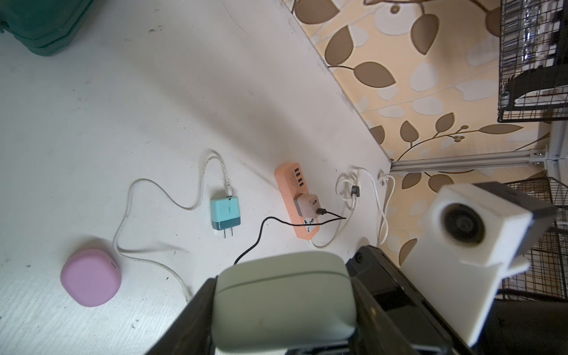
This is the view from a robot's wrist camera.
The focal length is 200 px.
- Would the teal charger seen at (225, 212) make it through a 2.3 centimetres-wide passage? True or false?
- false
- Which of these two is further from the camera: the teal charger seen at (225, 212), the orange power strip seen at (288, 175)?
- the orange power strip
